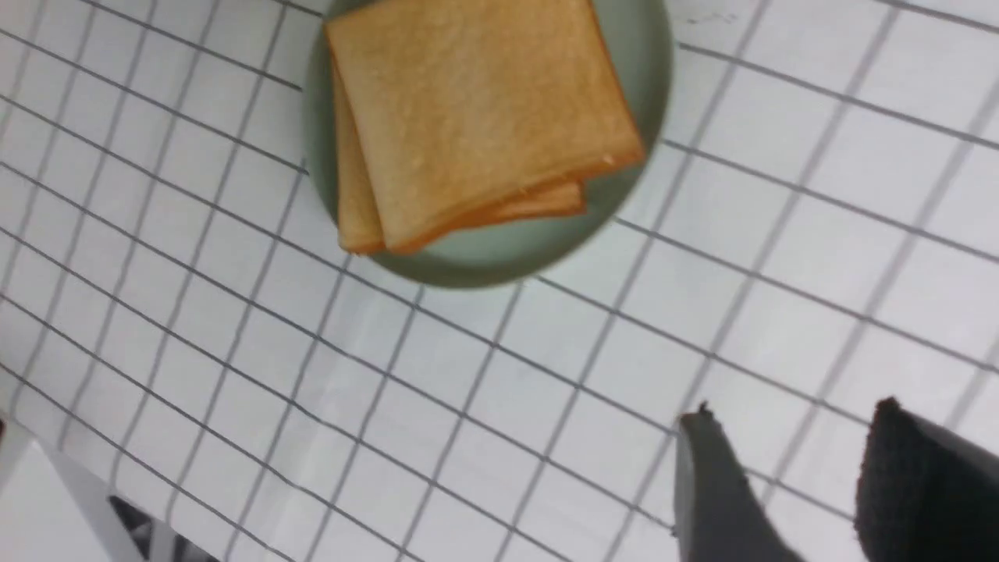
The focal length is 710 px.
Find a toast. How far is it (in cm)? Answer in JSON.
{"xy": [484, 88], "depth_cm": 30.3}
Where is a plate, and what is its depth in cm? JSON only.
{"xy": [487, 256], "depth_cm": 34.2}
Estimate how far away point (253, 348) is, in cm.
40.2
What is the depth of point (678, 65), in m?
0.309
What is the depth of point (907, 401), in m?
0.284
